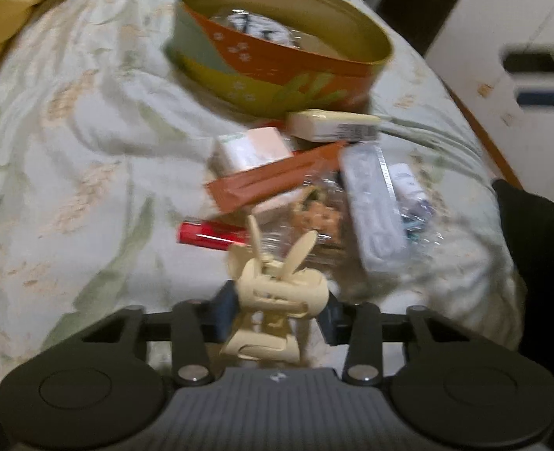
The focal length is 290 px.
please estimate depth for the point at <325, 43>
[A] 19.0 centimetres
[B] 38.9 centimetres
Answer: [B] 38.9 centimetres
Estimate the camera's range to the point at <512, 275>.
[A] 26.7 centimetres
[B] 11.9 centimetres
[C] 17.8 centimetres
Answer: [A] 26.7 centimetres
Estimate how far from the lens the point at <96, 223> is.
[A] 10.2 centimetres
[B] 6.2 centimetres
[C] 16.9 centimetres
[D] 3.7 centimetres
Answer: [C] 16.9 centimetres
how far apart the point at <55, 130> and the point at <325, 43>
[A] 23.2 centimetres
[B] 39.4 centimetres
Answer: [B] 39.4 centimetres
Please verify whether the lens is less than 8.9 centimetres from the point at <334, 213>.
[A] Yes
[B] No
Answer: [B] No
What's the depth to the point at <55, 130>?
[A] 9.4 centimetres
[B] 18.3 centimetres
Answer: [B] 18.3 centimetres
